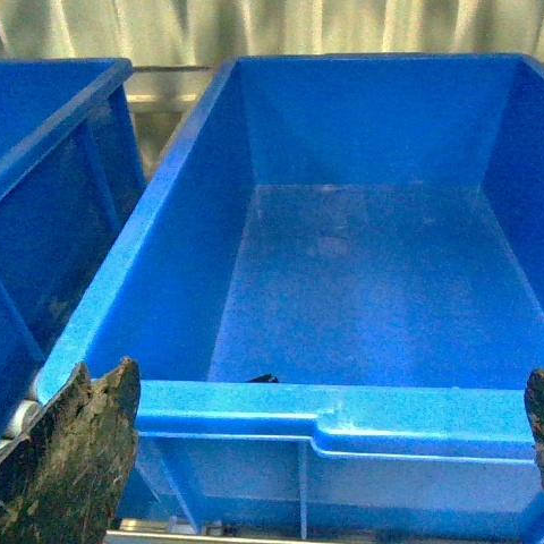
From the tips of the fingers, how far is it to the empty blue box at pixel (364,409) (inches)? 2.7 inches
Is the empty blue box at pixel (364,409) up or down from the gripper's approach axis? down
